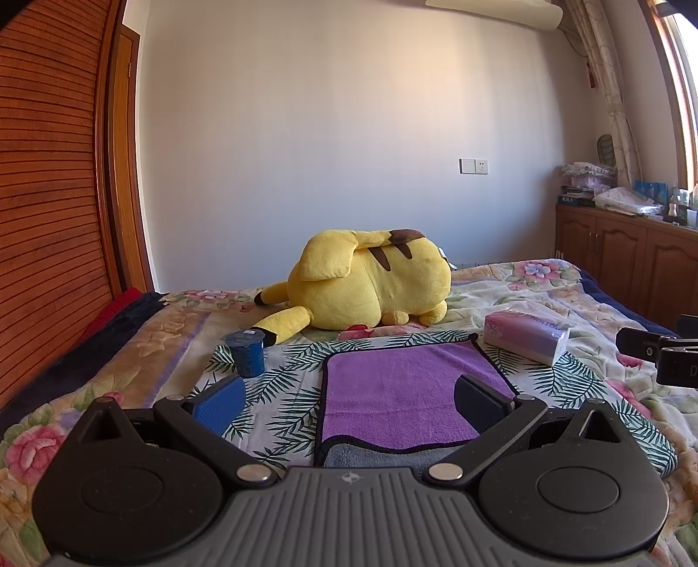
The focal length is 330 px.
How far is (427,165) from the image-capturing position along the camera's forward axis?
1.524 m

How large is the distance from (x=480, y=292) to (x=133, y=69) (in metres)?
2.081

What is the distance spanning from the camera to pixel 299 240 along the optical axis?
163.6 cm

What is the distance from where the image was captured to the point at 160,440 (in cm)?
8.3

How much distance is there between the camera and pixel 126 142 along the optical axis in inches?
49.91

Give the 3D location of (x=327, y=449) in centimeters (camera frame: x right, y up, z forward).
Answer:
(-2.4, -14.3, 29.2)

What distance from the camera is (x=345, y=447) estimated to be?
0.999 feet

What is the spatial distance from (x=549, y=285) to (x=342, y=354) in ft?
2.295

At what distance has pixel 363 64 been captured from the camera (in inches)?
52.65

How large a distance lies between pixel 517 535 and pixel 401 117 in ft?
5.640

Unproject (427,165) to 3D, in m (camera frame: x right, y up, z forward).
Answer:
(0.384, 0.694, 1.526)

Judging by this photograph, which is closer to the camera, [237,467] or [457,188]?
[237,467]

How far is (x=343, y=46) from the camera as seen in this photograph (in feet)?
4.251

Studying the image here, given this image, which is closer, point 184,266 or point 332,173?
point 332,173

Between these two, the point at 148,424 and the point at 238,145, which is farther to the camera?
the point at 238,145

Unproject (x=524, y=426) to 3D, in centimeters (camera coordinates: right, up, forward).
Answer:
(4.6, -3.3, 7.4)

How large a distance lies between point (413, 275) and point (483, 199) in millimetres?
1169

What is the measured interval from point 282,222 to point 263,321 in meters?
1.095

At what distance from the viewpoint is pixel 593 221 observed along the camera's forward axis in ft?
4.163

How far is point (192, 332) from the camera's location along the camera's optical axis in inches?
25.80

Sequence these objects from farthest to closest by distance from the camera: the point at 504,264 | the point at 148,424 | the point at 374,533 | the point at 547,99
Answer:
the point at 547,99 → the point at 504,264 → the point at 148,424 → the point at 374,533

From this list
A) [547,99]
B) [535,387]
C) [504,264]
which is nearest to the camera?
[535,387]

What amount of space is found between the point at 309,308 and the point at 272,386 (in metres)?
0.224
